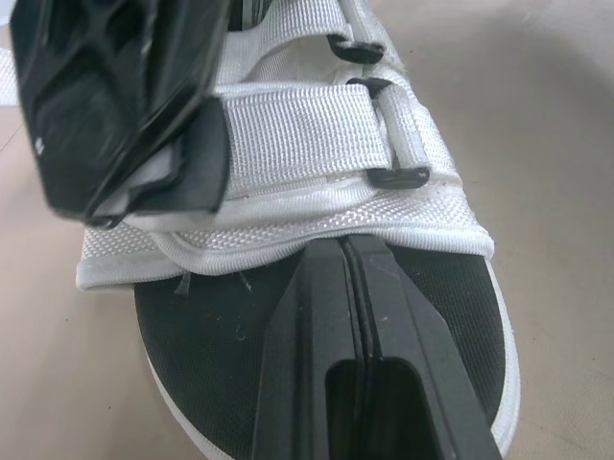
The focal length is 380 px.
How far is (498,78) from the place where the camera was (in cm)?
16.7

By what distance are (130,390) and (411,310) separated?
84 millimetres

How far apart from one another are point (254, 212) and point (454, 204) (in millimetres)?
52

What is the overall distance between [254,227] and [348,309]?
0.038m

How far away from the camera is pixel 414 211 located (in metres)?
0.095

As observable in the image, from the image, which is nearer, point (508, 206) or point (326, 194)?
point (326, 194)

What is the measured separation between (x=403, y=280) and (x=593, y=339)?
2.82 inches

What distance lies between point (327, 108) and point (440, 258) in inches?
1.89

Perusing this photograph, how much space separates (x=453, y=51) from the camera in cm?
18.2

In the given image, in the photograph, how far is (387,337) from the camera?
5.8 cm

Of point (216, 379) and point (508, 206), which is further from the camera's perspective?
point (508, 206)

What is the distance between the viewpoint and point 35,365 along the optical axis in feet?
0.377

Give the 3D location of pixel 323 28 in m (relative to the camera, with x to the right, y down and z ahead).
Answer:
(0.004, -0.055, 0.103)

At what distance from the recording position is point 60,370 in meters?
0.113

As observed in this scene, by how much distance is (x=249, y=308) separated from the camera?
3.81 inches

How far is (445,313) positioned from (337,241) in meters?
0.034

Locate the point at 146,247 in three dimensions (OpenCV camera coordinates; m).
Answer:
(-0.044, 0.005, 0.101)

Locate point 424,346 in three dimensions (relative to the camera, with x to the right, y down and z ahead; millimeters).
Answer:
(18, 18, 58)

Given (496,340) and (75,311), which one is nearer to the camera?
(496,340)

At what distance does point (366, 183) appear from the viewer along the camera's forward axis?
9.4cm

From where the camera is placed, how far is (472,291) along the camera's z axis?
94 millimetres
